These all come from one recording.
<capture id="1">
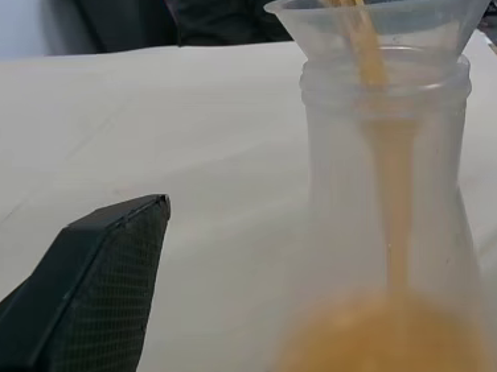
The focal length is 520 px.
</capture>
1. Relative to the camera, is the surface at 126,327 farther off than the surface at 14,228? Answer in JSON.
{"result": false}
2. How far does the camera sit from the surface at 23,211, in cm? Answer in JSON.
{"result_cm": 37.3}
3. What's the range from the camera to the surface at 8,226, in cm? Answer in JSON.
{"result_cm": 35.7}
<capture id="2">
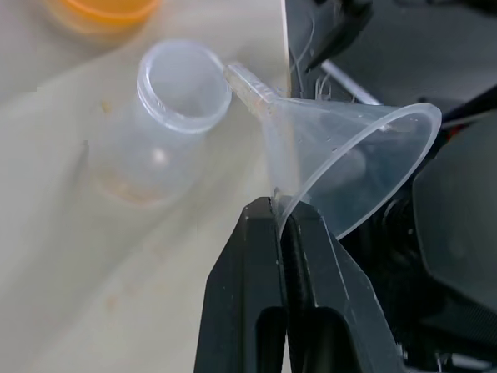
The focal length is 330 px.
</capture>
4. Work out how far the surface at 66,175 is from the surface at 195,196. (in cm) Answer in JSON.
{"result_cm": 9.3}
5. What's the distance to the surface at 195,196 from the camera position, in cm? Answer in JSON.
{"result_cm": 26.3}
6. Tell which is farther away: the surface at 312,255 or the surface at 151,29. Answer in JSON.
{"result": "surface at 151,29"}
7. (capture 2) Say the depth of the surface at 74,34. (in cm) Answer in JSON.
{"result_cm": 25.3}
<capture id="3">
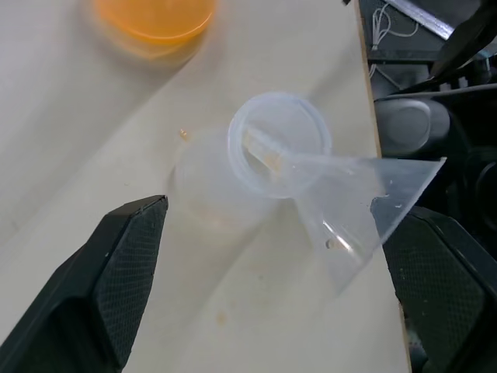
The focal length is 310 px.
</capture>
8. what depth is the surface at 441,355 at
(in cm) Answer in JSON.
{"result_cm": 7.1}
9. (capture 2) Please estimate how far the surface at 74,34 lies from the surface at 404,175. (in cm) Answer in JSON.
{"result_cm": 26.1}
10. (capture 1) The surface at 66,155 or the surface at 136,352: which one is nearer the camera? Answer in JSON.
{"result": "surface at 136,352"}
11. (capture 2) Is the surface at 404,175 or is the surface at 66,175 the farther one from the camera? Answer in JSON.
{"result": "surface at 66,175"}
